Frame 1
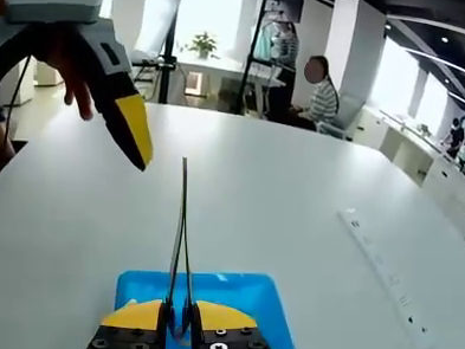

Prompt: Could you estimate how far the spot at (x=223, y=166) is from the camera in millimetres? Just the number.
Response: 449

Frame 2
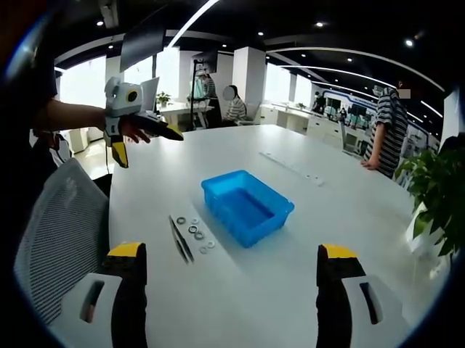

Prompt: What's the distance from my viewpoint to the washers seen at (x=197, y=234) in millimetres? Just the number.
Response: 264

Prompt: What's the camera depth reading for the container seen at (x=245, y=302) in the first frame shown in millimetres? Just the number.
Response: 197

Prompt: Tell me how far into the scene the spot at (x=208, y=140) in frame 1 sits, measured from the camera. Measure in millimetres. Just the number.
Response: 536

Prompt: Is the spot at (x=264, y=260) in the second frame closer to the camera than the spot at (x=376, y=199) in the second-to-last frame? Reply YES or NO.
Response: YES

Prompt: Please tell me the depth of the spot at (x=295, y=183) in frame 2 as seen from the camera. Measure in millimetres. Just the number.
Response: 447

